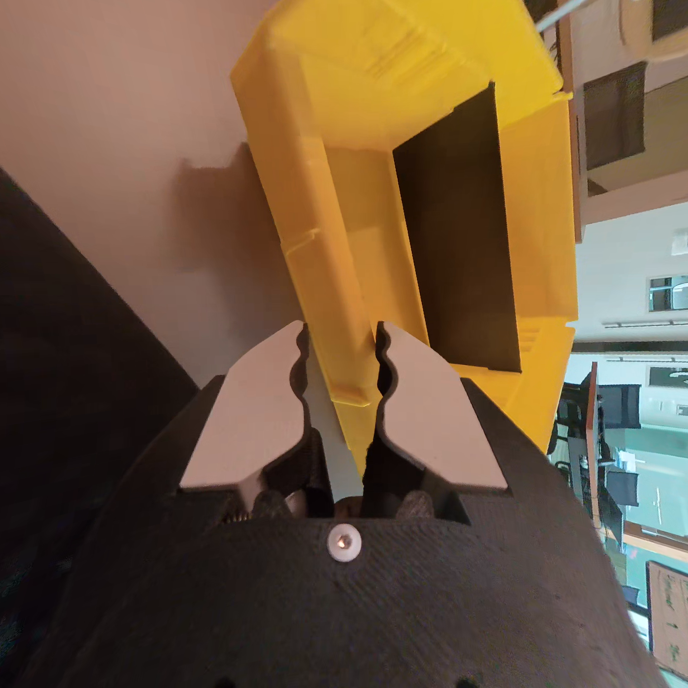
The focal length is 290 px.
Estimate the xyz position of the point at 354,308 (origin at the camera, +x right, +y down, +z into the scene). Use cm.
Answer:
(0.5, -1.5, 12.3)

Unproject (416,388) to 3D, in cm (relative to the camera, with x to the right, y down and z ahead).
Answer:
(2.2, 1.4, 8.9)

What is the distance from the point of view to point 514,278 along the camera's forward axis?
0.315 meters

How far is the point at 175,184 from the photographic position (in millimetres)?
118

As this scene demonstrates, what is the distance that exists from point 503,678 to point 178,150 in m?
0.172

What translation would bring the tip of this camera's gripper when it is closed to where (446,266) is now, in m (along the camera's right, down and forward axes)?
(0.079, -0.051, 0.076)

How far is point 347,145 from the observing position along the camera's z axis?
178 millimetres

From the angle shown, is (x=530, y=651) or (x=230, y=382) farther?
(x=230, y=382)

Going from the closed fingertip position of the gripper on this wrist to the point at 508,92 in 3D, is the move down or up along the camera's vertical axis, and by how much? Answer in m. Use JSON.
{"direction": "up", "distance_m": 0.164}

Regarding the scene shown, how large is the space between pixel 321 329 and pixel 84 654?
111 mm

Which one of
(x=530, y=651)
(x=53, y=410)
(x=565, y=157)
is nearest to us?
(x=530, y=651)

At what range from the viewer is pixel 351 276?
121 mm

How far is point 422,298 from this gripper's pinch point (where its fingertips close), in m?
0.123

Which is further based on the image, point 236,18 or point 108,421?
point 236,18

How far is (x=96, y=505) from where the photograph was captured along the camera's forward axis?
8.5 cm

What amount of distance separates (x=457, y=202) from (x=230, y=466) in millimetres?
211

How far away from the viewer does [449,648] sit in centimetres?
3.9

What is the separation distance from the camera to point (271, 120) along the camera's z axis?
0.344 ft

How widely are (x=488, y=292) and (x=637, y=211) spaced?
15.437ft

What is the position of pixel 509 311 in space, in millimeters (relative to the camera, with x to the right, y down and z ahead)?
(116, -23, 202)

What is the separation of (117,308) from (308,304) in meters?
0.070

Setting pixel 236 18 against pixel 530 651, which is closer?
pixel 530 651

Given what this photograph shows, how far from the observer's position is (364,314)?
127 millimetres

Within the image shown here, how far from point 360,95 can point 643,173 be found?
5731mm

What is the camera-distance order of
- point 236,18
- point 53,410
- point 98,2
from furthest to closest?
point 236,18 → point 98,2 → point 53,410

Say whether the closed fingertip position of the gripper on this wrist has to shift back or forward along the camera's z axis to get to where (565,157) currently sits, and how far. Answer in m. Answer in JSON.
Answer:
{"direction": "forward", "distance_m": 0.109}

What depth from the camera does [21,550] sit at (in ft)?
0.241
